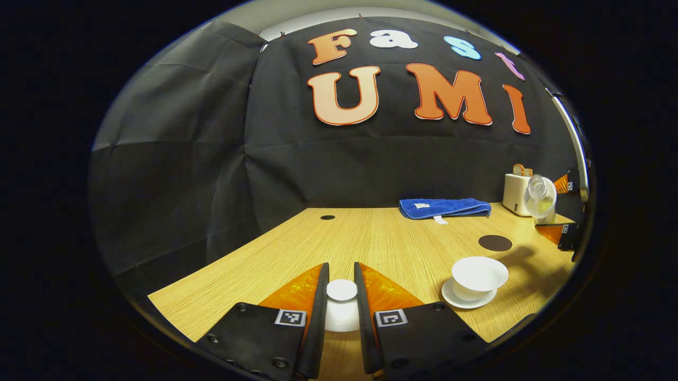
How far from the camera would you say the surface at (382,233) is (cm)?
~47.0 cm

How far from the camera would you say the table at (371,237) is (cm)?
~44.9 cm

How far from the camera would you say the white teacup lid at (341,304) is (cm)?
~8.9 cm

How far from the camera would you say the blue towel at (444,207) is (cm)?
~55.2 cm

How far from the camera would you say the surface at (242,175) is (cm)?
~68.0 cm

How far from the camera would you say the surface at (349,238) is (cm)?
~45.4 cm

